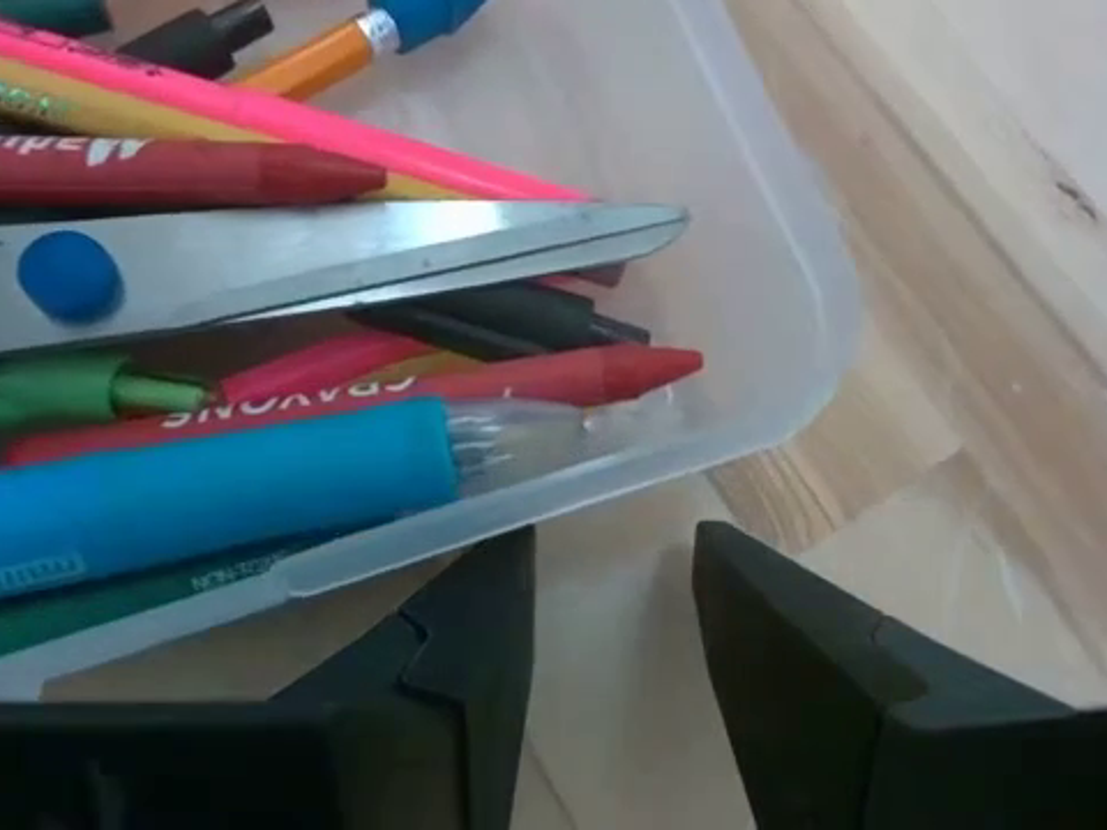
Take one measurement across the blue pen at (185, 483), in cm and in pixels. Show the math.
Physical size ≈ 1.2 cm
Opposite edges: (177, 443), (199, 554)
Apparent size = √((199 - 177)² + (554 - 443)²) = 113 px
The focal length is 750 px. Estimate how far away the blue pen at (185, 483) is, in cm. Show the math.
Distance from the camera = focal length · physical size / apparent size = 750 · 1.2 / 113 = 8.0 cm
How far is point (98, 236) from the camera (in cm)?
8.7
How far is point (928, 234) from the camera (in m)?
0.131
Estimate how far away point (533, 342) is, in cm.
9.7
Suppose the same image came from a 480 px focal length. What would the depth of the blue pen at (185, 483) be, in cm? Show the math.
Distance from the camera = focal length · physical size / apparent size = 480 · 1.2 / 113 = 5.1 cm
